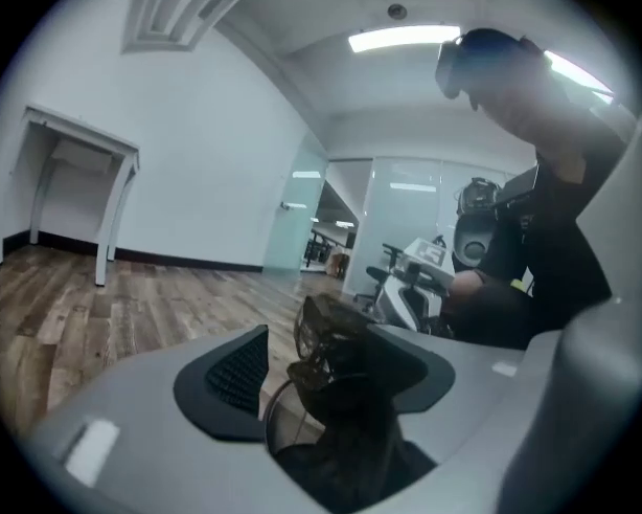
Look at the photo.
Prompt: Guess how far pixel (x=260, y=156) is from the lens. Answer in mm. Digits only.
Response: 1733

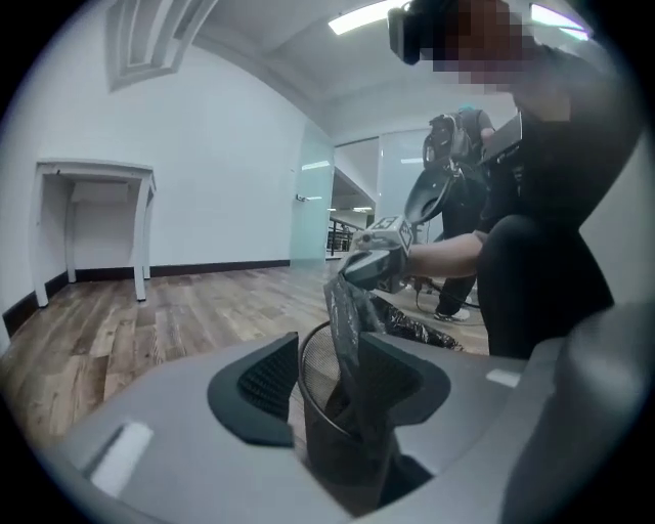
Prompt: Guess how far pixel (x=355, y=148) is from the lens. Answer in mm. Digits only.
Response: 2827

